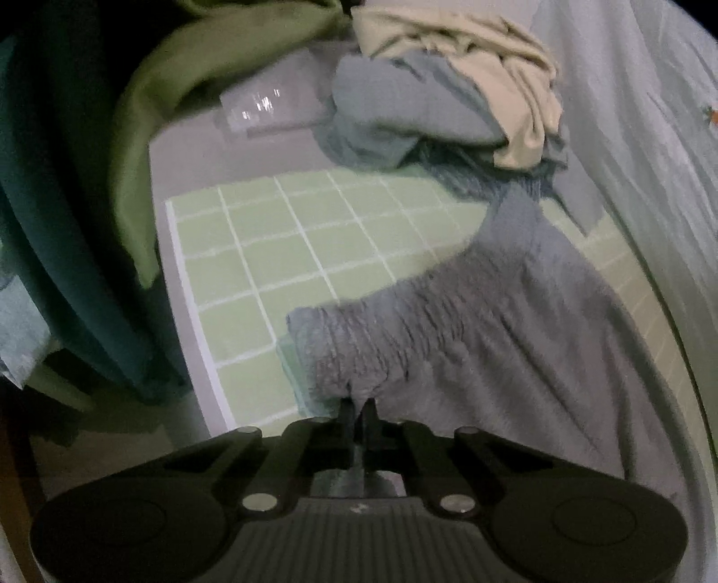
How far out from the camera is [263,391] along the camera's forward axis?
17.6 cm

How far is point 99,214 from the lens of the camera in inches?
9.45

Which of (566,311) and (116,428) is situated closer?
(566,311)

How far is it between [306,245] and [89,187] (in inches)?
8.93

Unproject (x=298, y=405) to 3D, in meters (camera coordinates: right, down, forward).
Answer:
(-0.034, 0.040, 0.178)

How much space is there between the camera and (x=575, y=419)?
0.724 ft

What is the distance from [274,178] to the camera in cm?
24.4

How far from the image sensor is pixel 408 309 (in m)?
0.213

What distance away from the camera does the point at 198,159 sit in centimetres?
23.2

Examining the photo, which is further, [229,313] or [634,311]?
[634,311]

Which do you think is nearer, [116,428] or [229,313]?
[229,313]

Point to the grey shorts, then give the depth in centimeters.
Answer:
(515, 340), 23.3 centimeters

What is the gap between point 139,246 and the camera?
28.1 cm

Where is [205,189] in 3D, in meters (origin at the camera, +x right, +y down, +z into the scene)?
(-0.119, -0.109, 0.221)

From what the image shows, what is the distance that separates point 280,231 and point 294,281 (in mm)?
43

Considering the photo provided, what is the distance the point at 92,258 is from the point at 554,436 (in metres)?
0.451

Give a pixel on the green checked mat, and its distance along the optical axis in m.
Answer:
(287, 242), 0.221 m

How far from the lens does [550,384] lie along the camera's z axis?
0.227 meters

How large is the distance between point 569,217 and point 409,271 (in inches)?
12.20
